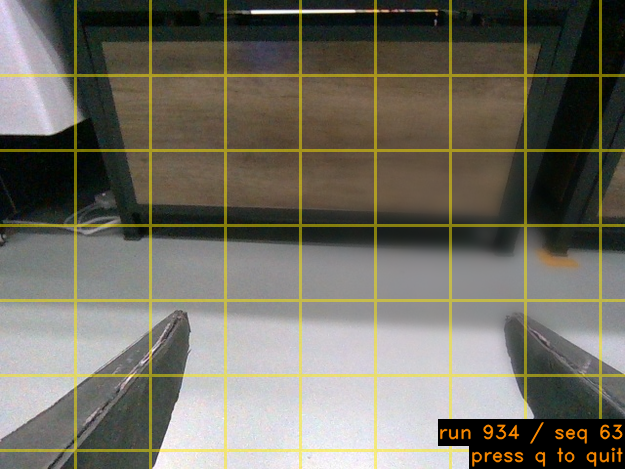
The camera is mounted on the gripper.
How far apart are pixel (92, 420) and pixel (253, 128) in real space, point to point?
Around 91.4 cm.

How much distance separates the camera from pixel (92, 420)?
Around 6.4 cm.

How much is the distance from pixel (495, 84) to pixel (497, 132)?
Around 10.8 cm.

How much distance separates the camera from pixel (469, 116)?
Around 87.2 cm.

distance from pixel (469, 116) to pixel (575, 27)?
Around 25.4 cm.

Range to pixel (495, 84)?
Around 83.2 cm.

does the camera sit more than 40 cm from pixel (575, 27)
Yes.

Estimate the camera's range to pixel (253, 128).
Around 92.3 cm.

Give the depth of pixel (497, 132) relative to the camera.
Around 88.6 cm.

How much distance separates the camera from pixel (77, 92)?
Around 94.3 cm.

